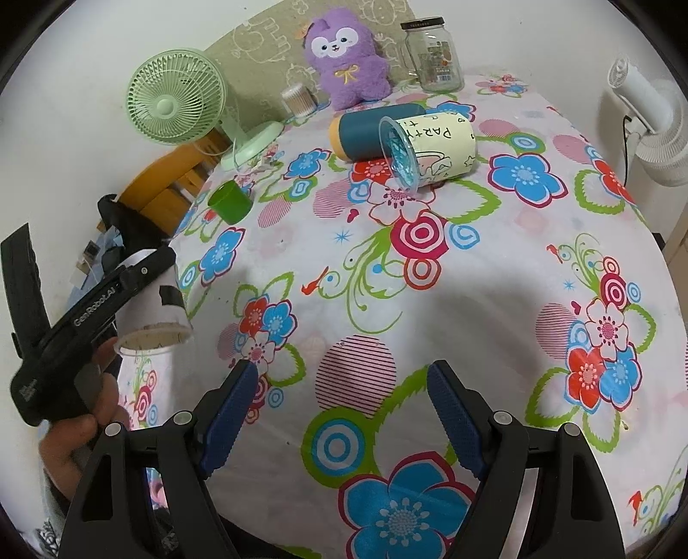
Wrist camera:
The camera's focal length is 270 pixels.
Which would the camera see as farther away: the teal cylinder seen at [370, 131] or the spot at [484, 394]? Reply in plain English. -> Of the teal cylinder seen at [370, 131] and the spot at [484, 394], the more distant from the viewpoint is the teal cylinder seen at [370, 131].
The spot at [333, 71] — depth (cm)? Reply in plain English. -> The spot at [333, 71] appears at a camera distance of 35.3 cm.
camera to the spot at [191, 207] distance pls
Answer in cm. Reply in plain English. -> Seen from the camera, the spot at [191, 207] lies at a depth of 49.4 cm.
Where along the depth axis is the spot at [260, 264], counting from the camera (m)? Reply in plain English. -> In this image, the depth of the spot at [260, 264] is roughly 0.276 m.
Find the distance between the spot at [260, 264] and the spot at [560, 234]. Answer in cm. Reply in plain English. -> The actual distance between the spot at [260, 264] and the spot at [560, 234] is close to 28.7 cm.
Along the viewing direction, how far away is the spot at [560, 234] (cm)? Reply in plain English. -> In this image, the depth of the spot at [560, 234] is roughly 15.1 cm.
